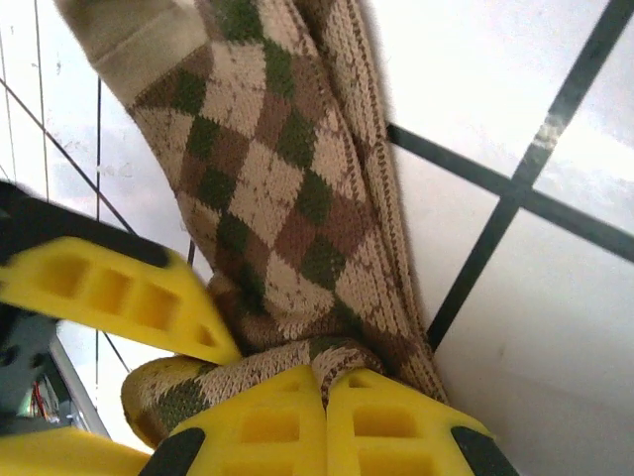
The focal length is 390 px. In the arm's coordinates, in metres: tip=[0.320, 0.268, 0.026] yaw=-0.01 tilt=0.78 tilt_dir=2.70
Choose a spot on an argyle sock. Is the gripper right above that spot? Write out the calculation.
Argyle sock: at (267, 178)
Where the gripper would land: (369, 360)
Gap right in the picture ≈ -0.025 m
Gap up in the picture ≈ 0.049 m
Picture right, in the arm's axes = (cos(yaw), sin(yaw)) = (cos(-0.01), sin(-0.01)) = (1.000, -0.010)
Picture up, in the arm's axes = (-sin(yaw), cos(yaw)) = (0.010, 1.000)
Move = gap right × picture right + gap up × picture up = -0.025 × (1.000, -0.010) + 0.049 × (0.010, 1.000) = (-0.025, 0.049) m
New position = tip + move = (0.320, 0.268) + (-0.025, 0.049) = (0.295, 0.317) m
Length of the move = √((-0.025)² + 0.049²) = 0.055 m
Lined up (within 0.02 m)? 0.055 ≥ 0.02, so no
